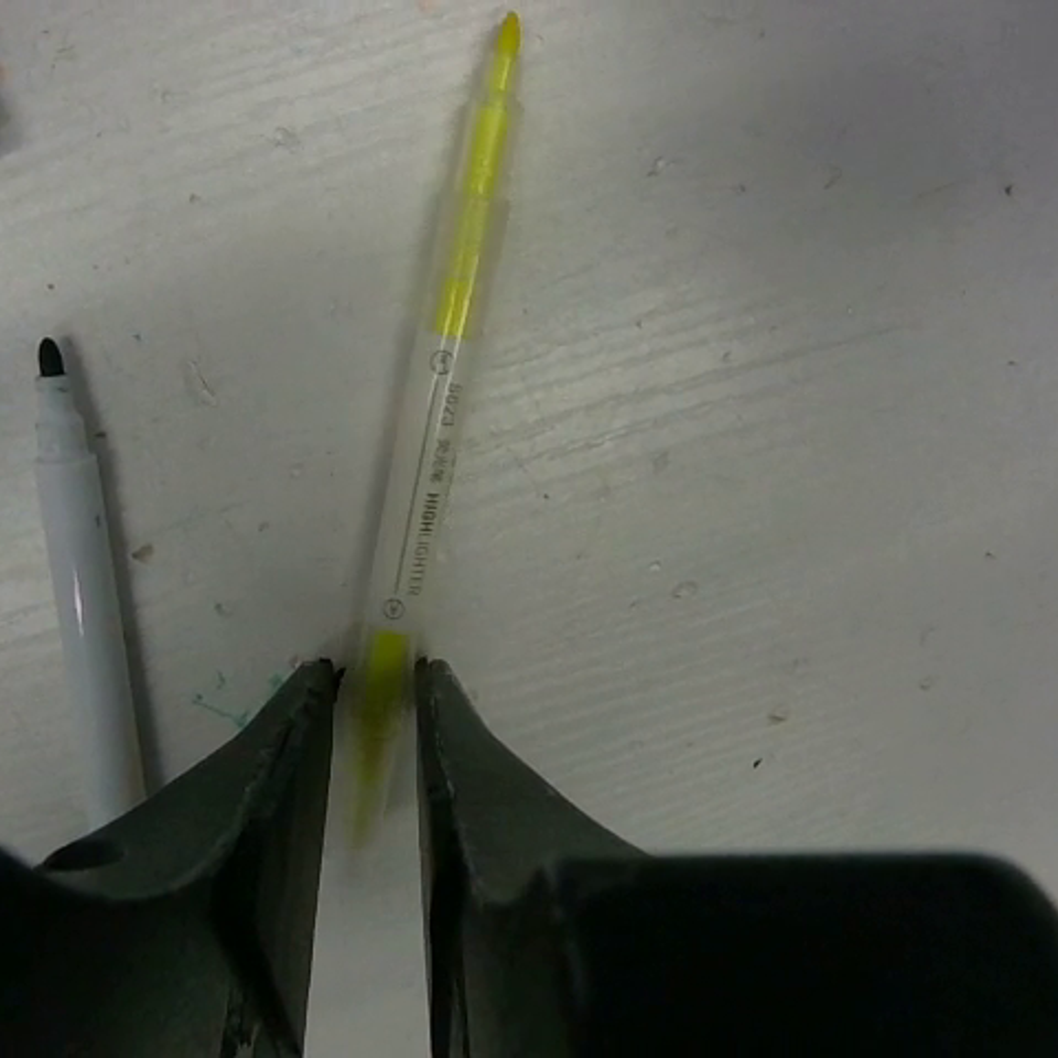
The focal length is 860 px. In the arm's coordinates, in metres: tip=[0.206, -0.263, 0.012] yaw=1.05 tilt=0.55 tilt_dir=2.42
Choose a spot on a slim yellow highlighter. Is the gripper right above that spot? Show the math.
Slim yellow highlighter: pixel (430, 441)
Spot straight below the gripper: (383, 670)
Error right in the image ≈ 0.008 m
Error up in the image ≈ 0.040 m
Image right, in the arm's axes = (cos(yaw), sin(yaw)) = (cos(1.05), sin(1.05)) = (0.498, 0.867)
Image up, in the arm's axes = (-sin(yaw), cos(yaw)) = (-0.867, 0.498)
Move = error right · image right + error up · image up = 0.008 · (0.498, 0.867) + 0.040 · (-0.867, 0.498) = (-0.031, 0.027) m
Target = tip + move = (0.206, -0.263) + (-0.031, 0.027) = (0.175, -0.236) m
Length of the move = √((-0.031)² + 0.027²) = 0.041 m
Lined up (within 0.02 m)? 0.041 ≥ 0.02, so no
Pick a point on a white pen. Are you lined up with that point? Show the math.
White pen: pixel (84, 598)
Spot straight below the gripper: (383, 670)
Error right in the image ≈ -0.048 m
Error up in the image ≈ 0.017 m
Image right, in the arm's axes = (cos(yaw), sin(yaw)) = (cos(1.05), sin(1.05)) = (0.498, 0.867)
Image up, in the arm's axes = (-sin(yaw), cos(yaw)) = (-0.867, 0.498)
Move = error right · image right + error up · image up = -0.048 · (0.498, 0.867) + 0.017 · (-0.867, 0.498) = (-0.039, -0.033) m
Target = tip + move = (0.206, -0.263) + (-0.039, -0.033) = (0.167, -0.296) m
Length of the move = √((-0.039)² + (-0.033)²) = 0.051 m
Lined up (within 0.02 m)? 0.051 ≥ 0.02, so no
